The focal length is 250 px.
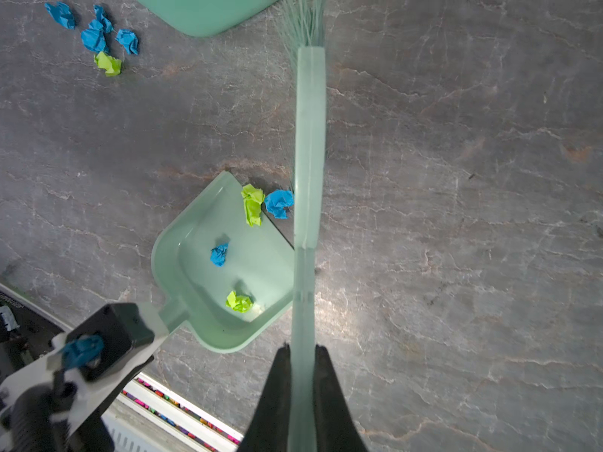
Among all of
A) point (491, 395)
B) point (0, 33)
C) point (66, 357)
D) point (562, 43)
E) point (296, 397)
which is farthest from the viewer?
point (0, 33)

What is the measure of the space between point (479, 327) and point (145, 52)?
0.43m

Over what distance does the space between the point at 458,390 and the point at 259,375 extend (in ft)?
0.68

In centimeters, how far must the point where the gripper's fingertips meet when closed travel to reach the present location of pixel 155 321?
12.9

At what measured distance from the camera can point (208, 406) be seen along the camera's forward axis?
1.061 ft

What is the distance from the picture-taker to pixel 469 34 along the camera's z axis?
0.678ft

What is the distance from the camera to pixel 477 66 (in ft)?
0.69

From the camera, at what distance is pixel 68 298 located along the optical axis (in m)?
0.35

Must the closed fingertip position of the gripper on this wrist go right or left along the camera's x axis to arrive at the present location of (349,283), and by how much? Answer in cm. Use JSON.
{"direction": "right", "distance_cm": 5.1}

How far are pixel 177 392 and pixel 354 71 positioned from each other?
0.41 meters

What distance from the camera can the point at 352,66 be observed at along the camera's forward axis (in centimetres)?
22.9

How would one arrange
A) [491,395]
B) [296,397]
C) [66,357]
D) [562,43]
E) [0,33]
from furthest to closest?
[0,33]
[491,395]
[562,43]
[66,357]
[296,397]

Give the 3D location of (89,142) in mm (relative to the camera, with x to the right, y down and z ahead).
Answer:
(-257, -96, 302)

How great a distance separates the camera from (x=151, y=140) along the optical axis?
28.4 centimetres

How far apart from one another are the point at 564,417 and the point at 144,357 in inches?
14.20

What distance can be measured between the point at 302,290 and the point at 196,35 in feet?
0.87

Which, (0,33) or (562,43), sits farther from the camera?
(0,33)

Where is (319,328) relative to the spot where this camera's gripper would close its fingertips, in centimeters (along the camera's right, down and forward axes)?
(2.1, 5.5, 17.9)

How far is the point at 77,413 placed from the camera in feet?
0.51

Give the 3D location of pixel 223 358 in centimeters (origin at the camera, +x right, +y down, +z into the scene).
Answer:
(-9.3, 14.8, 30.8)

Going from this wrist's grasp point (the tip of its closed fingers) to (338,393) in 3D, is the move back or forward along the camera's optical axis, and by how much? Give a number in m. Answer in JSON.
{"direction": "back", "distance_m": 0.022}

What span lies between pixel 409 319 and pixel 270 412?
224 mm

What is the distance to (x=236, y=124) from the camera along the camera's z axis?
260 millimetres

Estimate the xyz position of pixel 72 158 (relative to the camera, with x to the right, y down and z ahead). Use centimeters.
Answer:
(-28.5, -7.9, 31.1)

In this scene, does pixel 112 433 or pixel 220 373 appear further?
pixel 112 433

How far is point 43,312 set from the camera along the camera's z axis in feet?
1.19

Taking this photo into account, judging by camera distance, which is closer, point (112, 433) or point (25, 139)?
point (25, 139)
